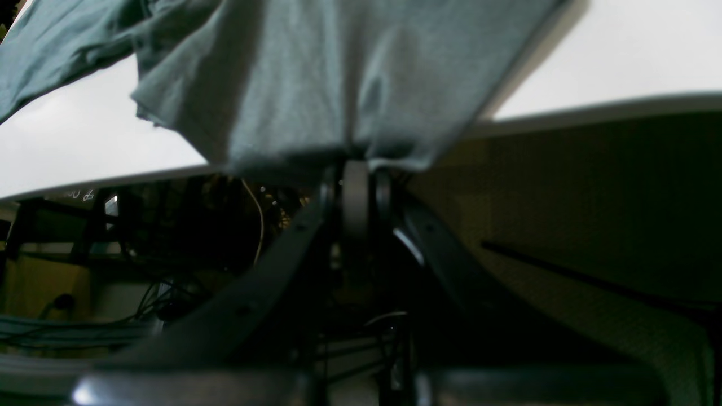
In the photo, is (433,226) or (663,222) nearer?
(433,226)

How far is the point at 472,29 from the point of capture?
3.79 inches

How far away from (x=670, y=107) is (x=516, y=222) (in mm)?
689

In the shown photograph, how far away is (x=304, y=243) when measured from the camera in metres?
0.08

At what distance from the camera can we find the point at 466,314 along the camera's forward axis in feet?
0.18

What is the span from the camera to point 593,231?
64.2cm

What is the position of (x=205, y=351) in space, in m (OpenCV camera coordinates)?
(-0.025, 0.023, 0.048)

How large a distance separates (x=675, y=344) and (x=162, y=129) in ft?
2.71

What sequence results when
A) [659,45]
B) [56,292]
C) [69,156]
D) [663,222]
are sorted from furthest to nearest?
[56,292] > [663,222] > [69,156] > [659,45]

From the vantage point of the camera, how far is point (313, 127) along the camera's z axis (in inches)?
4.38

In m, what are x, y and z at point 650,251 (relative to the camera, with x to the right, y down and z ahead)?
(0.562, 0.094, 0.596)

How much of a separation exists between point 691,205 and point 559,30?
77.3cm

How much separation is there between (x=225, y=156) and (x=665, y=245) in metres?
0.80

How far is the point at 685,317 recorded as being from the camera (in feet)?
1.81

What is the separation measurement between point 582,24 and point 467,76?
3.2 cm

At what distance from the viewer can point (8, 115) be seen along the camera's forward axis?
23.4cm

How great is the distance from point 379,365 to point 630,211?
590mm

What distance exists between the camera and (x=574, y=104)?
80 mm

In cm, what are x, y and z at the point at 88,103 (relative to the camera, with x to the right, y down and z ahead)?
(-16.7, -6.1, 18.6)

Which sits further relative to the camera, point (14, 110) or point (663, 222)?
point (663, 222)

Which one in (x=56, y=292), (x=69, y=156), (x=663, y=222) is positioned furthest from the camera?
(x=56, y=292)

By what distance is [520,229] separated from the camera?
0.70 meters
